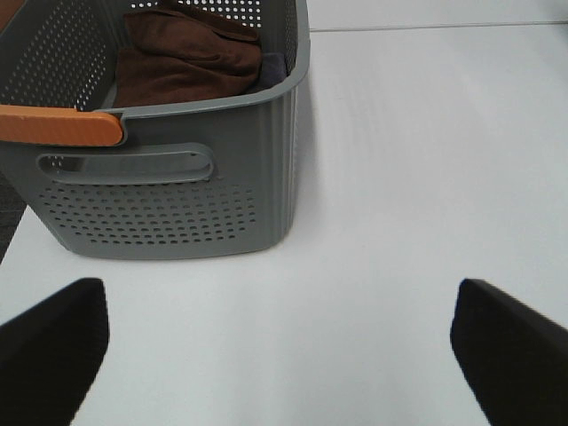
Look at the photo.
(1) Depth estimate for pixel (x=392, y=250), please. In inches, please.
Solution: Somewhere near 15.2 in.
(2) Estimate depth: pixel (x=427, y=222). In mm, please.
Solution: 404 mm or so.
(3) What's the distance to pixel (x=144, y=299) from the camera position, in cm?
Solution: Maybe 36.9 cm.
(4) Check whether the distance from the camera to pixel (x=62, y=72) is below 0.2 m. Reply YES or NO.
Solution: NO.
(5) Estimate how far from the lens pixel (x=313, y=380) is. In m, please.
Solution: The depth is 0.323 m.
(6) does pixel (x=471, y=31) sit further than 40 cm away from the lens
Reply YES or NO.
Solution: YES.
